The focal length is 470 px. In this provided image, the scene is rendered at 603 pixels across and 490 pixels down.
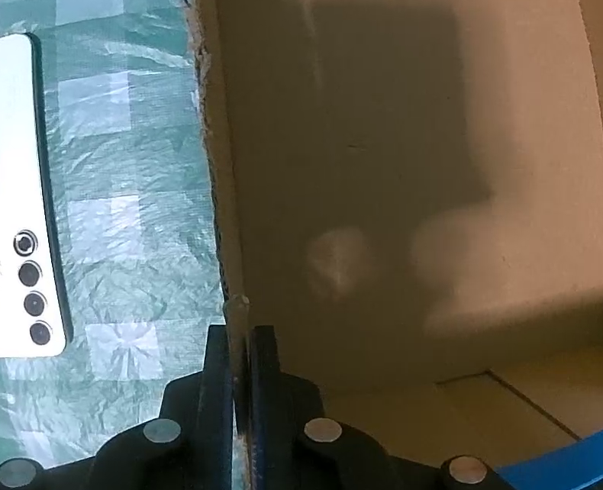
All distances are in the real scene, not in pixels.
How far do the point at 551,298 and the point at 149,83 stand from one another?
0.24m

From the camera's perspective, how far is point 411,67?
21.1 cm

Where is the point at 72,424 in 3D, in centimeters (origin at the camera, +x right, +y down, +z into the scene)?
(-11.5, 9.6, 20.9)

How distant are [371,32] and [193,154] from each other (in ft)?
0.34

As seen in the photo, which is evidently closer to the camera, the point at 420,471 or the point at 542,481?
the point at 420,471

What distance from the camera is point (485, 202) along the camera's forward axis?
22.3cm

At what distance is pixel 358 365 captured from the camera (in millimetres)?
221

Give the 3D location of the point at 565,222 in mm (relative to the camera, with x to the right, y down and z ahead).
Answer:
(148, -10, 231)

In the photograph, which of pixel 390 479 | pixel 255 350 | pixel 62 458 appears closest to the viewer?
pixel 390 479

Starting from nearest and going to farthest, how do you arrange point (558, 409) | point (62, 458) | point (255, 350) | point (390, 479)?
1. point (390, 479)
2. point (255, 350)
3. point (558, 409)
4. point (62, 458)

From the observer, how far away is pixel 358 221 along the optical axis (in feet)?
0.70

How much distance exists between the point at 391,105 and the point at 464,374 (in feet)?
0.46

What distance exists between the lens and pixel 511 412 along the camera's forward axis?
0.19 m

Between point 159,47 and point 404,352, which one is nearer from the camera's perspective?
point 159,47

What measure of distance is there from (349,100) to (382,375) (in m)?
0.13

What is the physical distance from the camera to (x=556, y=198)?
22.9 cm

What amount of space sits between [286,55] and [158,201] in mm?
90

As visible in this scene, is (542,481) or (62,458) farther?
(62,458)

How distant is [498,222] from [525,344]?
70 mm

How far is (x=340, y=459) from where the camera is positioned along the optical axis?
7.4cm

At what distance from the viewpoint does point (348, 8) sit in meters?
0.20

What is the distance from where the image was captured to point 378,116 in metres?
0.21

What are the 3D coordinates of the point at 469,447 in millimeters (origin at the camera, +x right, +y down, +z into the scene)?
(70, 81, 168)
